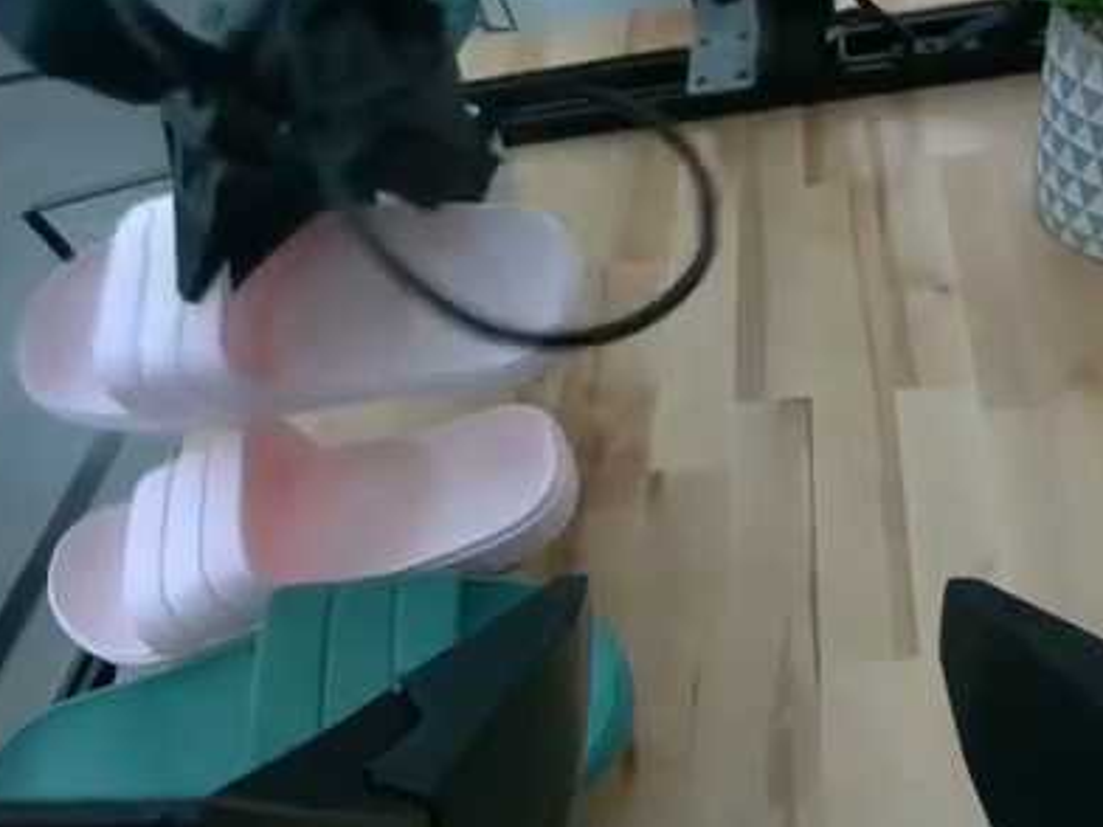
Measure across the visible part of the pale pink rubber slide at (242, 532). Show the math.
Actual size ~ 25.9 cm
Edge pixels: (49, 587), (563, 441)
Size in the image = sqrt((563 - 49)**2 + (587 - 441)**2) = 534 px
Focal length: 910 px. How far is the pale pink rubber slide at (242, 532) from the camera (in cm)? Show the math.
Distance from the camera = focal length * actual size / size in the image = 910 * 25.9 / 534 = 44.1 cm
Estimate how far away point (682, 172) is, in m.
0.669
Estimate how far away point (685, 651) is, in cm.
43.9
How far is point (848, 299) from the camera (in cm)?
55.9
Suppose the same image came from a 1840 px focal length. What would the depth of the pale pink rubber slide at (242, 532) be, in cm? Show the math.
Distance from the camera = focal length * actual size / size in the image = 1840 * 25.9 / 534 = 89.2 cm
